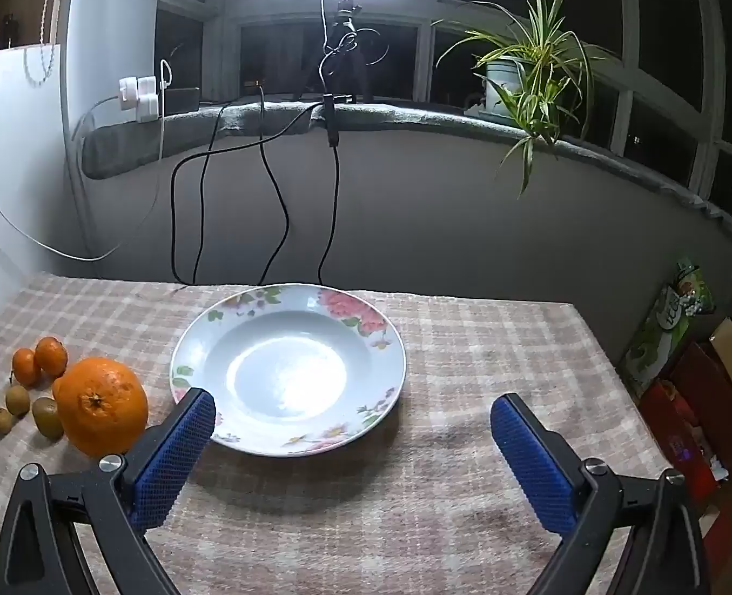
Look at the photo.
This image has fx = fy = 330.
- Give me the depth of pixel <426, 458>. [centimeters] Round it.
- About 21cm.
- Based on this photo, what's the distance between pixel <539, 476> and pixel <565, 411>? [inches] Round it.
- About 9in.
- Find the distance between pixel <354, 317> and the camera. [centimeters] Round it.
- About 29cm.
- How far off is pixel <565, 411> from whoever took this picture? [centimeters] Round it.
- About 24cm.
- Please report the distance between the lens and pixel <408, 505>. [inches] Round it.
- About 7in.
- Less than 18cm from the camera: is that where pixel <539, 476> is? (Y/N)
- Y.
